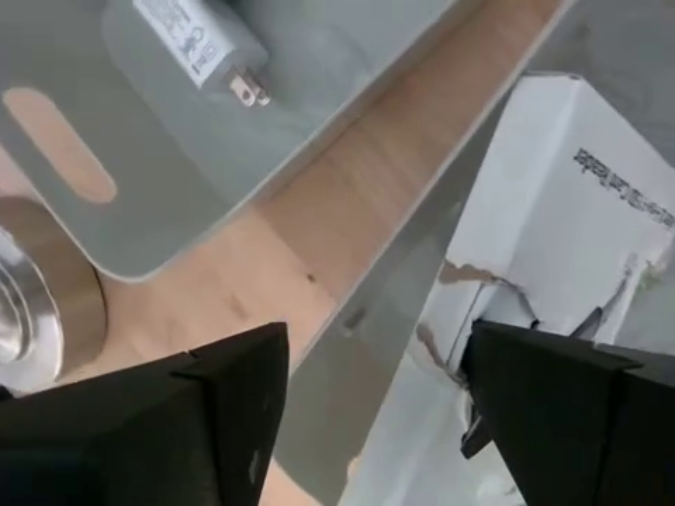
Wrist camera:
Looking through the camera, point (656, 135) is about 154mm away.
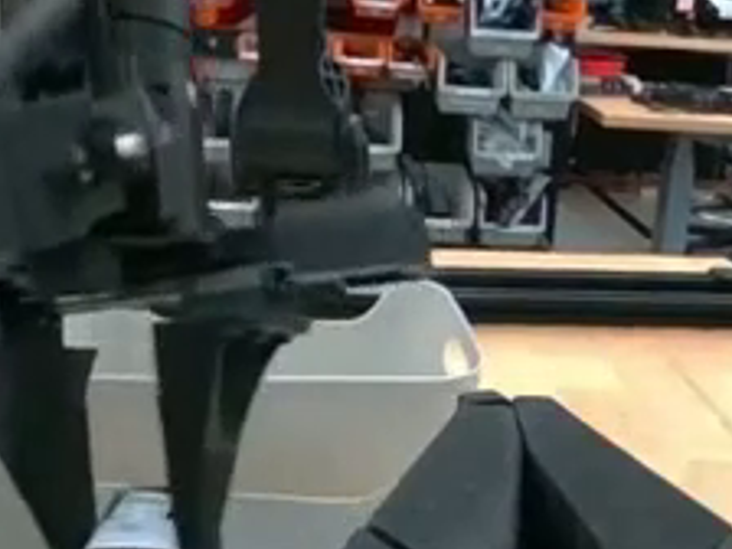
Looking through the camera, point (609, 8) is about 3600mm away.
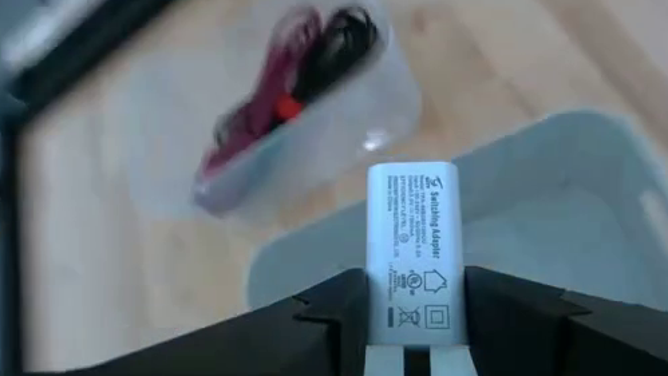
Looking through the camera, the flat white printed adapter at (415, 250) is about 100mm away.
